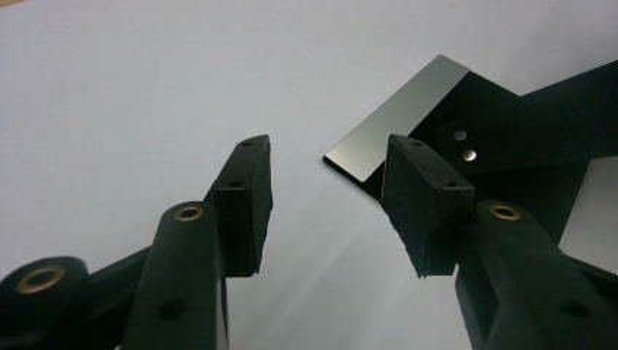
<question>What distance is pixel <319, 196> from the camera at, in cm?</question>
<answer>~18.0 centimeters.</answer>
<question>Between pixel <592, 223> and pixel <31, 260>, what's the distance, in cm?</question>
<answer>~30.1 centimeters.</answer>
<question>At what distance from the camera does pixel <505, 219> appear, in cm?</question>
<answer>~7.2 centimeters.</answer>
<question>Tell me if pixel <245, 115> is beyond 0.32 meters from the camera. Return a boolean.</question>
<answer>False</answer>
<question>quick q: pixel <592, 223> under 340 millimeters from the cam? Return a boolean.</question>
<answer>True</answer>
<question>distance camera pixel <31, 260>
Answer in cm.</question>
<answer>~14.3 centimeters.</answer>
